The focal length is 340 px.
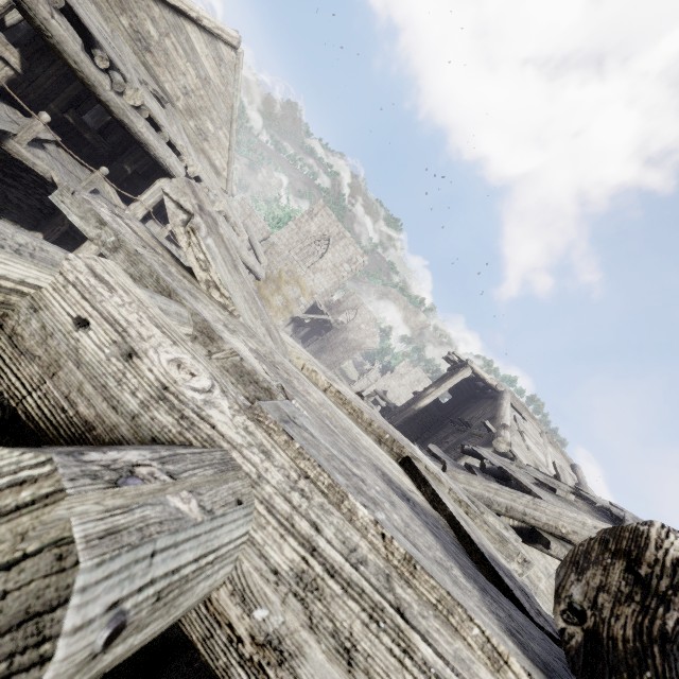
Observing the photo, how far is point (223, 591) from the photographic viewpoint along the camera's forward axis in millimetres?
656

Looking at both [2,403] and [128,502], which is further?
[2,403]

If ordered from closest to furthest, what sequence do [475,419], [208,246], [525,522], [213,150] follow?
1. [208,246]
2. [525,522]
3. [213,150]
4. [475,419]

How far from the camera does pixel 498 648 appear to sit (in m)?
0.75

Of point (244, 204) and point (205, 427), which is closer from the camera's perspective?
point (205, 427)

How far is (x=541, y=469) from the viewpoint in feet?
42.1

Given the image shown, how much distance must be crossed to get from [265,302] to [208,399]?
84.9 ft

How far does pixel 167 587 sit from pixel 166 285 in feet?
4.55

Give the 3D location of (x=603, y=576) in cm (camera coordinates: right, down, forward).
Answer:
(66, 59, 84)

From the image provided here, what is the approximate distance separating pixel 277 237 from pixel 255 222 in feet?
10.3

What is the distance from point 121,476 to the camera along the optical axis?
0.46m

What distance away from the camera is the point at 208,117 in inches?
464

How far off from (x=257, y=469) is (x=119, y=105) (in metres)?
10.3

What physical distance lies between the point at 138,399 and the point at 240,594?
46cm

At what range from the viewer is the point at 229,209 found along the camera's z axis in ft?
46.1

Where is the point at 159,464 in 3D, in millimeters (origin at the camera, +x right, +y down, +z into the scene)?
(-288, 200, 544)

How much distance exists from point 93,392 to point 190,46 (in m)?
13.3

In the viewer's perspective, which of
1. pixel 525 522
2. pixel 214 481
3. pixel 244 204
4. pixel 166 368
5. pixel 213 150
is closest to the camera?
pixel 214 481

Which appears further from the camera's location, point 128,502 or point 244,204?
point 244,204

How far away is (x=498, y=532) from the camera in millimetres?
2137

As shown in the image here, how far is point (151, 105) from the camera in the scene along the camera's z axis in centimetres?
870

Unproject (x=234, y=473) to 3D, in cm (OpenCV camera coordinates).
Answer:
(-22, 29, 73)

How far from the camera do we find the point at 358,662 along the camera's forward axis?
2.07 ft
